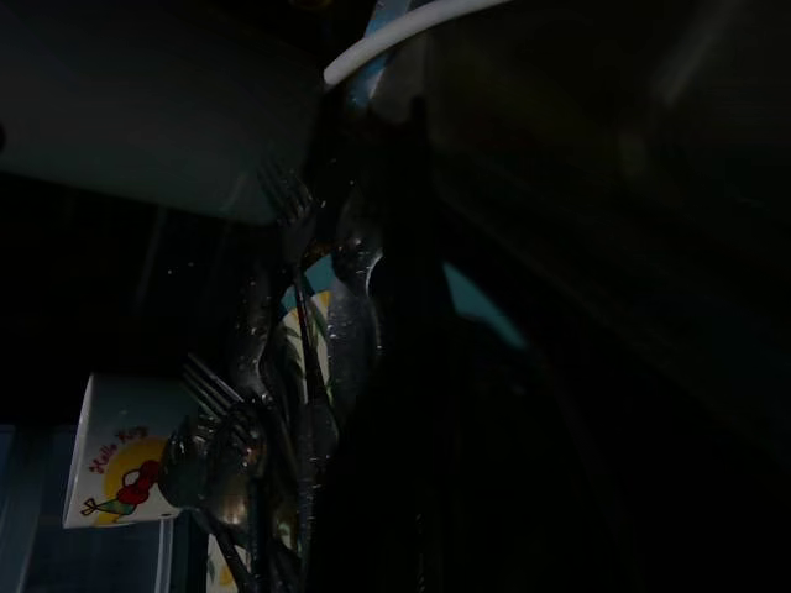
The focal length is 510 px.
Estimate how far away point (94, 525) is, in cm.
27.4
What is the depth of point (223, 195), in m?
0.283
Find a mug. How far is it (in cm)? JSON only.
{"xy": [130, 414], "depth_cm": 27.4}
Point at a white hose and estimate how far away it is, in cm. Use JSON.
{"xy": [347, 67], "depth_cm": 28.7}
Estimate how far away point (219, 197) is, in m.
0.284
